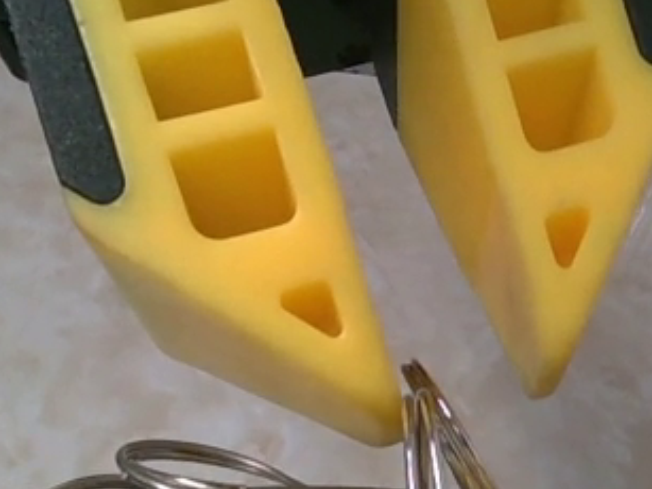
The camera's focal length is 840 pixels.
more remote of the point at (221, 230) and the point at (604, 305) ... the point at (604, 305)
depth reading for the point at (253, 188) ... 4 inches
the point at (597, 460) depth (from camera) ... 17 inches
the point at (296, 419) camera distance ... 16 inches
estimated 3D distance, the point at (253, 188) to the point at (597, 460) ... 15 inches
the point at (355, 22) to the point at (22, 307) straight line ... 13 inches
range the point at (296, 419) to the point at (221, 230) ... 13 inches
